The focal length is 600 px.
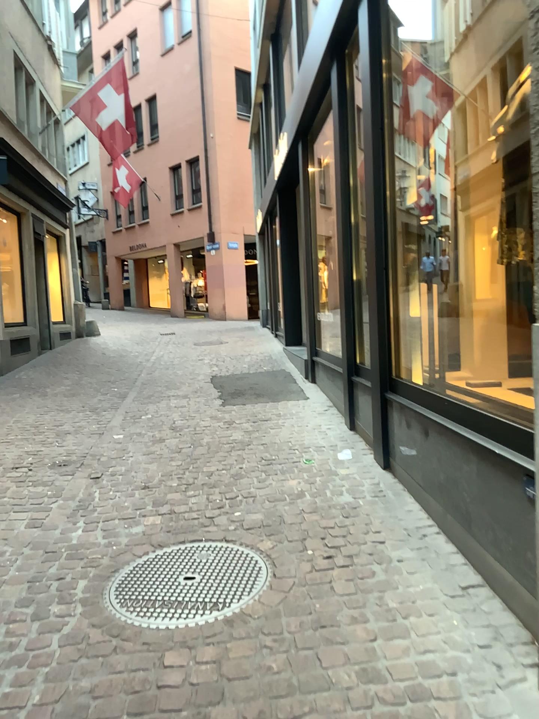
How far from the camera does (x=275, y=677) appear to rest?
1.92 m

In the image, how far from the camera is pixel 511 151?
2.62m

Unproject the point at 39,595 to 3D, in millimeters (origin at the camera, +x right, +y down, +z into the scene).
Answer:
(-978, 1041, 2545)

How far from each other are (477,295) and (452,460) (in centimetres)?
147

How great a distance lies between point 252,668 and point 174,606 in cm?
52

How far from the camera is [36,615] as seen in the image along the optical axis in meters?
2.40

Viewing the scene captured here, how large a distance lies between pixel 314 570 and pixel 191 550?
64 centimetres

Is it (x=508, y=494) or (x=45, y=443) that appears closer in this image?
(x=508, y=494)

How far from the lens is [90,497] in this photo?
365cm

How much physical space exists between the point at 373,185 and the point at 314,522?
6.82 feet

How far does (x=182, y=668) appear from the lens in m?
2.00

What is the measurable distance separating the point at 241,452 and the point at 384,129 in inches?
95.1

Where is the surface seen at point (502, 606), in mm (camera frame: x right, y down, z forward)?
(866, 942, 2203)

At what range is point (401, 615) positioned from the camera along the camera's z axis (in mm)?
2209

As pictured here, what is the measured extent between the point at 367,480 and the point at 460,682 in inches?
72.6

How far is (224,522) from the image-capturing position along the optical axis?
3.17m

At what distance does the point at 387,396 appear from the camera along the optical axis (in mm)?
3711

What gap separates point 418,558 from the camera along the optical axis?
2.62 m

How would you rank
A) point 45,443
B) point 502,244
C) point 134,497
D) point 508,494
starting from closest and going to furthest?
point 508,494
point 502,244
point 134,497
point 45,443

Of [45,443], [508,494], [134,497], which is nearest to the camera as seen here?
[508,494]

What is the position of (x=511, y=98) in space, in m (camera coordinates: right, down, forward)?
(1.05, -1.09, 2.57)
